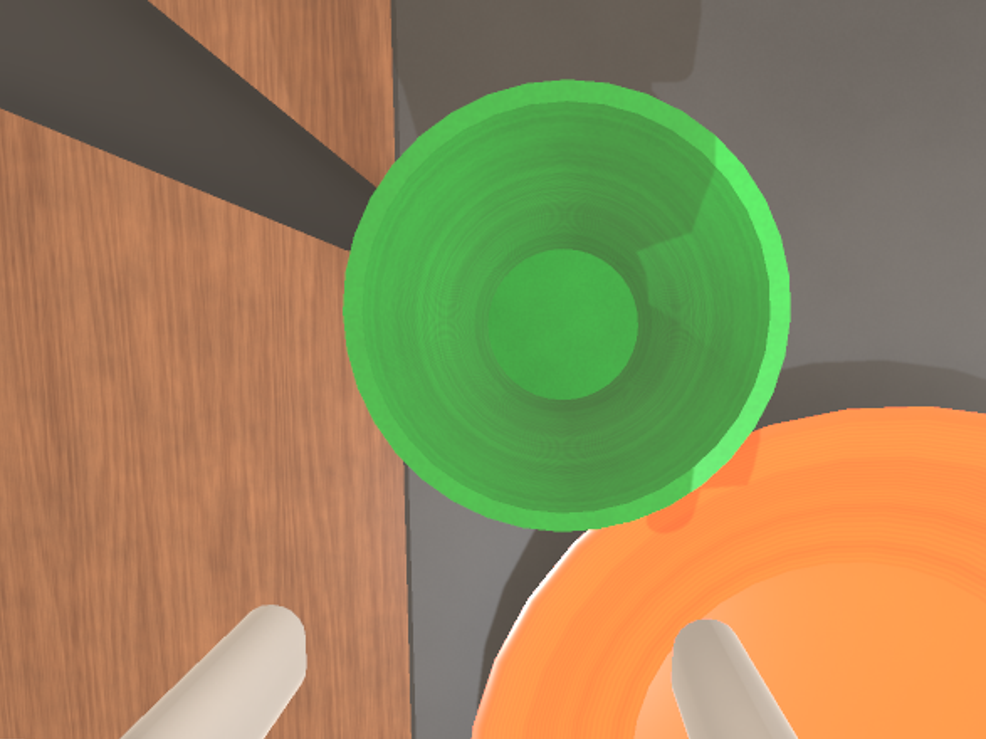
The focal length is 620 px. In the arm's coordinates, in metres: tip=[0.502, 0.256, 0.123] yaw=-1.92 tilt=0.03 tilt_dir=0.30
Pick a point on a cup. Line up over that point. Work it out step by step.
Cup: at (566, 306)
Spot straight below the gripper: (514, 543)
Error right in the picture: about 0.013 m
Error up in the picture: about 0.069 m
Picture right, in the arm's axes = (cos(yaw), sin(yaw)) = (cos(-1.92), sin(-1.92)) = (-0.342, -0.940)
Picture up, in the arm's axes = (-sin(yaw), cos(yaw)) = (0.940, -0.342)
Move = error right * picture right + error up * picture up = 0.013 * (-0.342, -0.940) + 0.069 * (0.940, -0.342) = (0.060, -0.036) m
Target = tip + move = (0.502, 0.256) + (0.060, -0.036) = (0.562, 0.220) m
Length of the move = sqrt(0.060^2 + (-0.036)^2) = 0.070 m
Already lined up (within 0.02 m)? 0.070 >= 0.02, so no
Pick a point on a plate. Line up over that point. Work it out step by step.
Plate: at (833, 600)
Spot straight below the gripper: (514, 543)
Error right in the picture: about 0.092 m
Error up in the picture: about -0.012 m
Picture right, in the arm's axes = (cos(yaw), sin(yaw)) = (cos(-1.92), sin(-1.92)) = (-0.342, -0.940)
Picture up, in the arm's axes = (-sin(yaw), cos(yaw)) = (0.940, -0.342)
Move = error right * picture right + error up * picture up = 0.092 * (-0.342, -0.940) + (-0.012) * (0.940, -0.342) = (-0.043, -0.082) m
Target = tip + move = (0.502, 0.256) + (-0.043, -0.082) = (0.459, 0.174) m
Length of the move = sqrt((-0.043)^2 + (-0.082)^2) = 0.093 m
Already lined up (within 0.02 m)? 0.093 >= 0.02, so no
